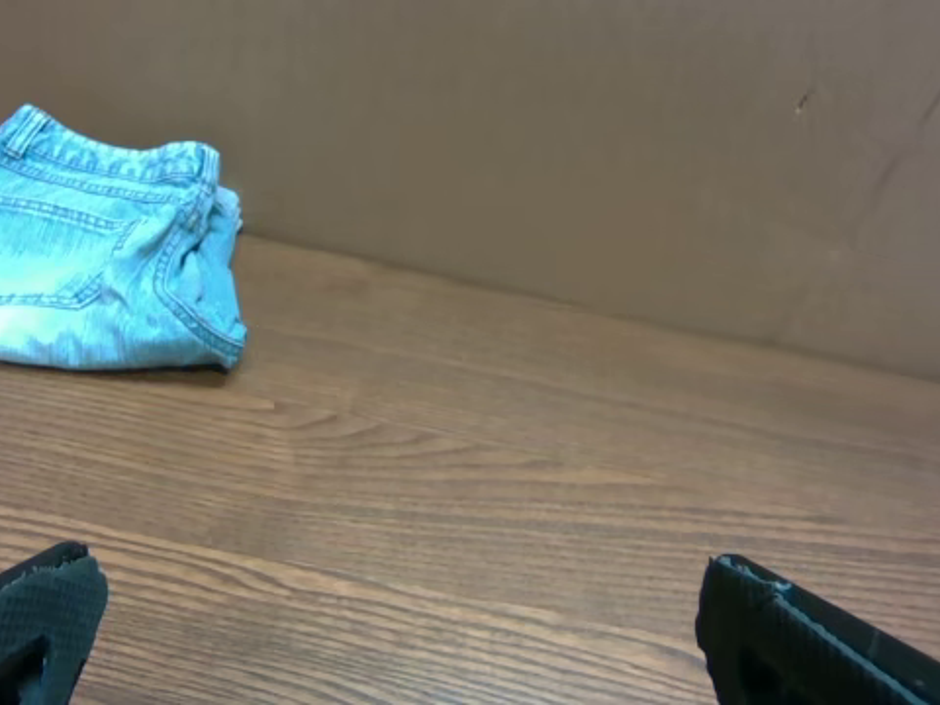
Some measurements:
how far ahead of the gripper tips is the denim along its axis
Use metres.
0.349 m
Give the horizontal offset in the image from the fingertips to the denim. Use metres.
0.243 m left
